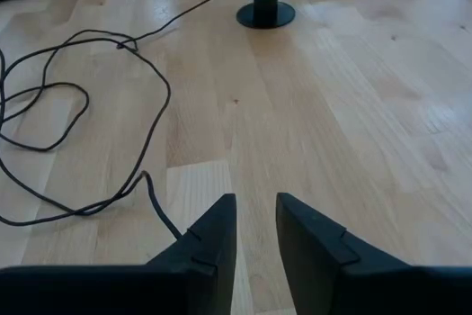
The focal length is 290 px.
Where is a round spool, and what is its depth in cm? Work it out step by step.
Location: (268, 13)
Opposite edges: (240, 9), (294, 9)
Size in the image = 294 - 240 = 54 px
Real size ≈ 6.4 cm
Distance from the camera = focal length · real size / size in the image = 290 · 6.4 / 54 = 34.4 cm
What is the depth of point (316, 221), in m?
0.078
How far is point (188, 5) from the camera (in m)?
0.372
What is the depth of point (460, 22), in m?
0.296
